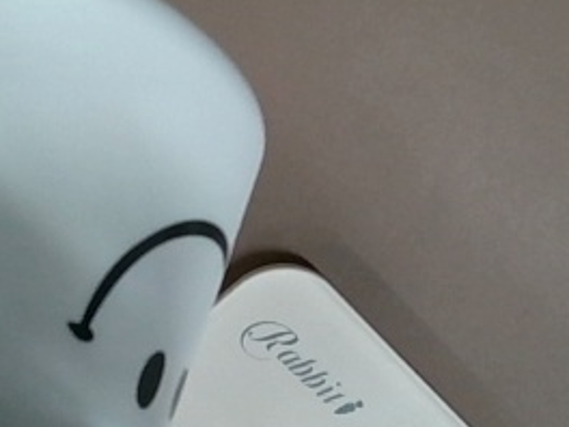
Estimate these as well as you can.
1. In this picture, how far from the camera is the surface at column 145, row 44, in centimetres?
It's about 11.4 centimetres away.
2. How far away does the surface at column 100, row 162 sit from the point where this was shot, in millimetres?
I'd say 107 millimetres.
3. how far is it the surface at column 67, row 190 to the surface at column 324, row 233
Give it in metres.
Estimated: 0.351 metres.
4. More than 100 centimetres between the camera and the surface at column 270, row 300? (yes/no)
no
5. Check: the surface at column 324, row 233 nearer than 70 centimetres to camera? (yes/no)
yes
